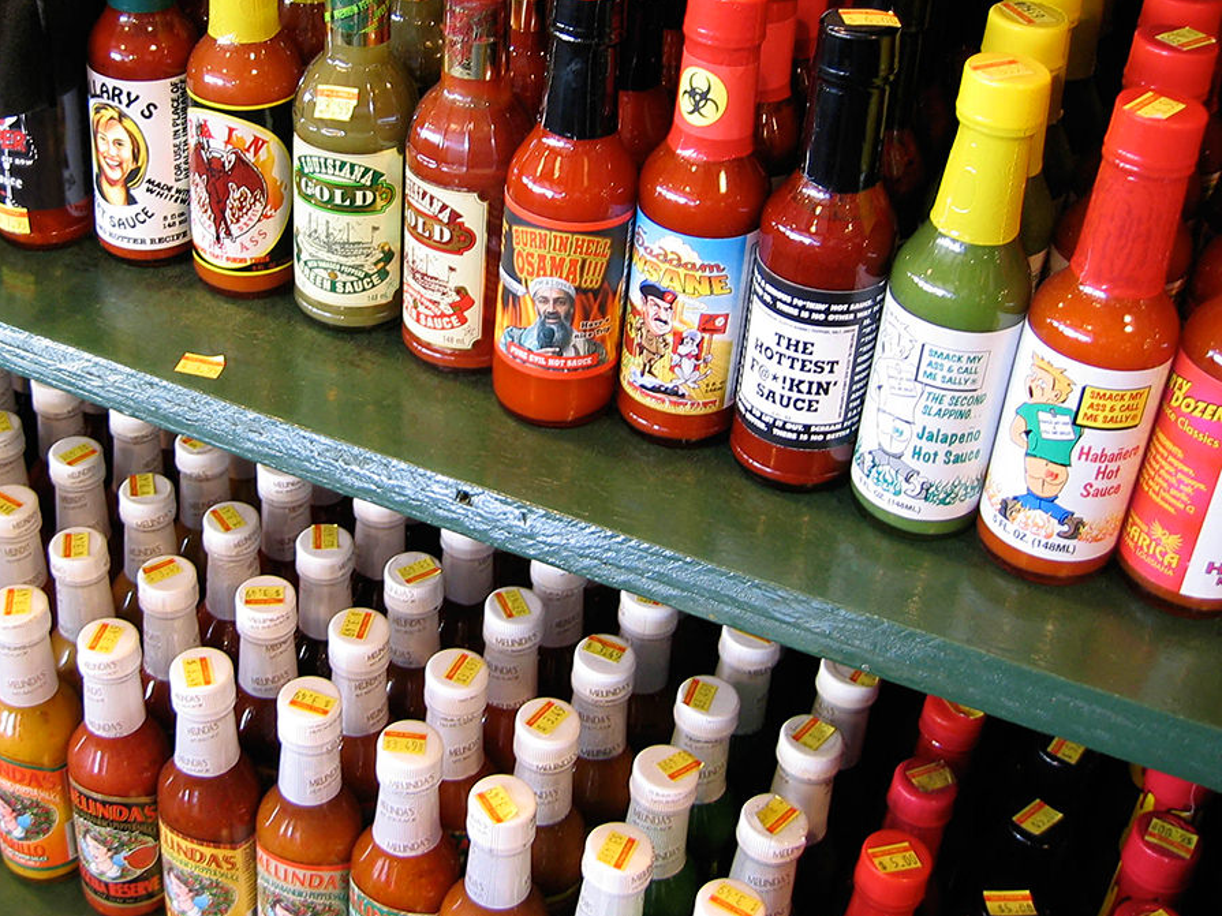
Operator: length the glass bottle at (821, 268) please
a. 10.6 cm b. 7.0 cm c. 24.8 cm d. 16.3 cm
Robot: d. 16.3 cm
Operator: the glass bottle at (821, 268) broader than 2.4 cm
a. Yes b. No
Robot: a. Yes
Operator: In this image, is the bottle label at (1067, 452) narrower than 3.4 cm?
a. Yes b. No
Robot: b. No
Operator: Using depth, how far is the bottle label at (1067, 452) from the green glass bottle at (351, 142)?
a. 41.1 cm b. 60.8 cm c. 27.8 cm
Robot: c. 27.8 cm
